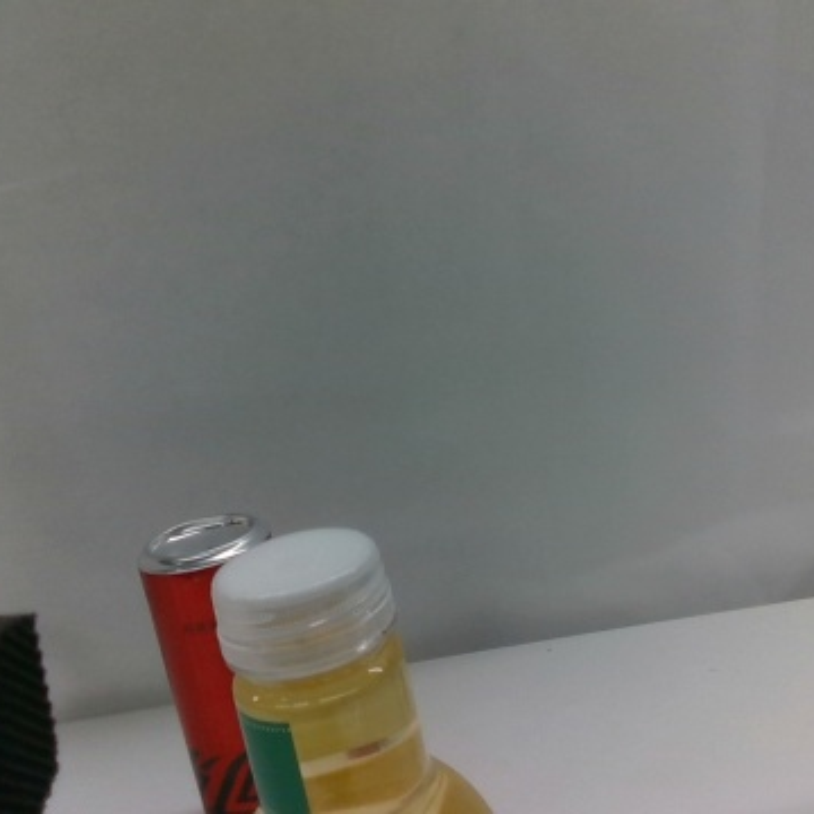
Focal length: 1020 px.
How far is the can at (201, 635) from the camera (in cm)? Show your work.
Physical size ≈ 11.3 cm
Edges: (194, 773), (207, 518)
Size in pixels = √((207 − 194)² + (773 − 518)²) = 255 px
Depth = focal length × physical size ÷ size in pixels = 1020 × 11.3 ÷ 255 = 45.2 cm
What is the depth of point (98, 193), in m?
0.557
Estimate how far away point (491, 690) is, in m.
0.566
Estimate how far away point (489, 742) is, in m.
0.516
